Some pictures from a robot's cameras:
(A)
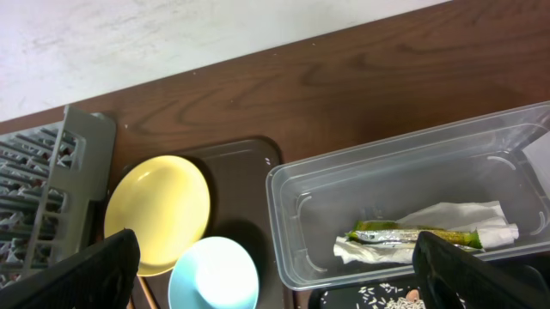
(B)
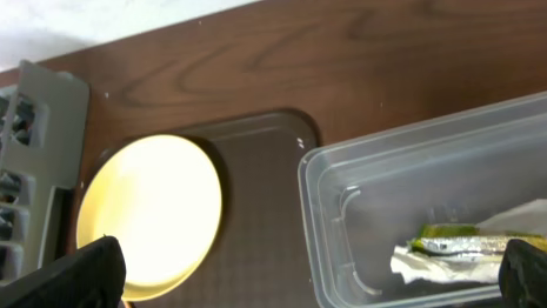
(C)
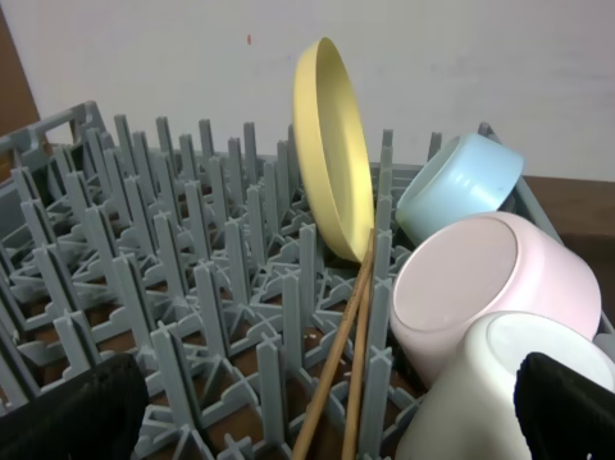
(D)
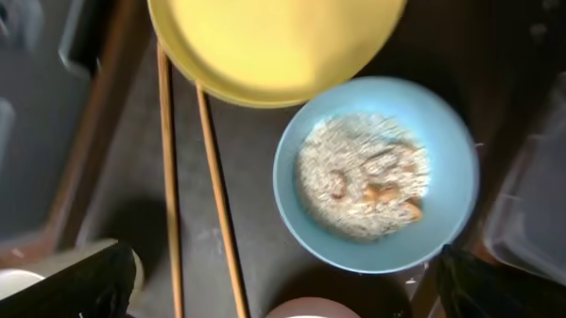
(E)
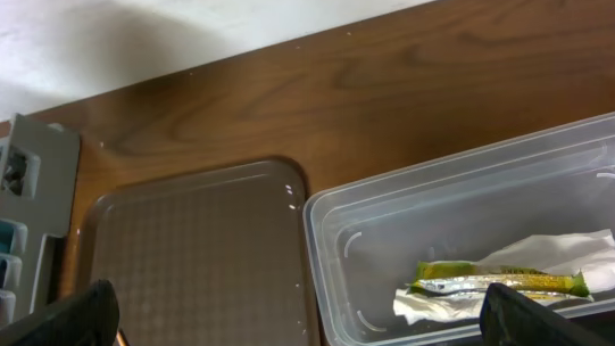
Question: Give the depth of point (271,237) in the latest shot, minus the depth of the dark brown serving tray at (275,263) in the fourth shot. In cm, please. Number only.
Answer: 17.2

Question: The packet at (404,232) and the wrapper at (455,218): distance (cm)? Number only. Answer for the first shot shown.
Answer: 6.6

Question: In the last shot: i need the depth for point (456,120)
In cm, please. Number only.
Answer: 42.2

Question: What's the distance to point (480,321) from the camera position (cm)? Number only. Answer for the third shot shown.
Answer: 16.2

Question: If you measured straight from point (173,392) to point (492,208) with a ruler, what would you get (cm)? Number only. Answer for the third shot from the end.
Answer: 24.5

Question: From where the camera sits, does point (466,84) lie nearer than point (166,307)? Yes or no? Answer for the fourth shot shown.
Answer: yes

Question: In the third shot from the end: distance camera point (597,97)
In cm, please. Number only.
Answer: 51.6

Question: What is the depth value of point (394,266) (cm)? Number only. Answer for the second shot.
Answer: 33.9

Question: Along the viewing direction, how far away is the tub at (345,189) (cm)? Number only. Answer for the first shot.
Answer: 38.6

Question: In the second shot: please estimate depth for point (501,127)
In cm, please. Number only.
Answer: 32.2

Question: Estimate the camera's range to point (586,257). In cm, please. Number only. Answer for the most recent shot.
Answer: 31.5

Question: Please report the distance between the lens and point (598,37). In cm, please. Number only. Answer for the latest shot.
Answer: 42.3

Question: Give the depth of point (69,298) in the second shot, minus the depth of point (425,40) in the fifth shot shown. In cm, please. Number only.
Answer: -39.3

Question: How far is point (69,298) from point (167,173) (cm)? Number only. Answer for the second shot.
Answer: 40.5

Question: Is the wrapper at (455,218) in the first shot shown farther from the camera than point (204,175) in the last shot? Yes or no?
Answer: no

